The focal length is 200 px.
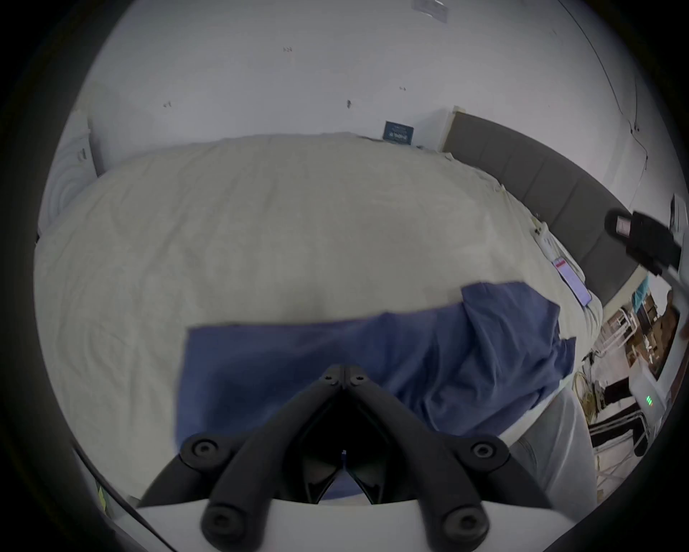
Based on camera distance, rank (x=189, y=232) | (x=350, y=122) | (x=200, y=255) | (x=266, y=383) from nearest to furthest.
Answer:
(x=266, y=383) → (x=200, y=255) → (x=189, y=232) → (x=350, y=122)

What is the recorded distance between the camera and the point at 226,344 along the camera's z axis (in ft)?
0.456

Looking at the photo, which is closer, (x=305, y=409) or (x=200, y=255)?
(x=305, y=409)

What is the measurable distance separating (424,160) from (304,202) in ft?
1.990

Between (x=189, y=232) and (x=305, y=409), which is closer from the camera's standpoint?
(x=305, y=409)

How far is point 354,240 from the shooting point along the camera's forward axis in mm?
269

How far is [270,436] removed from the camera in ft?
0.162

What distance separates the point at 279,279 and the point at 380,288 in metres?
0.111

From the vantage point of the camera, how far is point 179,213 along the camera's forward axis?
253 millimetres

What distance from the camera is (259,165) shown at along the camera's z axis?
1.336 ft

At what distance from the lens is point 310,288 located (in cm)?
20.8

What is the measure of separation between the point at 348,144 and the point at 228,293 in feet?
2.327

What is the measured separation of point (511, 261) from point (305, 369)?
413 mm

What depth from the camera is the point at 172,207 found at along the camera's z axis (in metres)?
0.263

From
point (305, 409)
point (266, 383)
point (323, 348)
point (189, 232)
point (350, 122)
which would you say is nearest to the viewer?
point (305, 409)

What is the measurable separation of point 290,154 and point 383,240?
412 mm

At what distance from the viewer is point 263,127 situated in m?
0.798

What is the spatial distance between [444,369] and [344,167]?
469mm

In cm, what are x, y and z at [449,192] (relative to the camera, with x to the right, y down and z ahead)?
(27.5, -22.4, 46.4)

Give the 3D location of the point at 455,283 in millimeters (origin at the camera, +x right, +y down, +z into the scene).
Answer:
(149, 9, 250)

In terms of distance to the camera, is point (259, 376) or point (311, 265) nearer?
point (259, 376)

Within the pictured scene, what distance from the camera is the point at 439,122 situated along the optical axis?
0.902 metres

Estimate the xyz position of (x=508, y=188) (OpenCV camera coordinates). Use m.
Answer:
(0.649, -0.350, 0.587)
